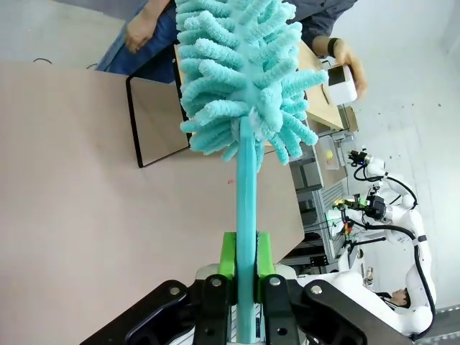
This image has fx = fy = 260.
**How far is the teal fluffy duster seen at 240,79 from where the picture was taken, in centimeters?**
12.0

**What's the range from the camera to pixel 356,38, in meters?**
2.479

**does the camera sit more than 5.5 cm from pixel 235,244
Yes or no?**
Yes.

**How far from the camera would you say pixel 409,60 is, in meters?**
2.619

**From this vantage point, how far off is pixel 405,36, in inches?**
89.8

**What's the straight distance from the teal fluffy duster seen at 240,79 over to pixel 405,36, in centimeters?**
342.0

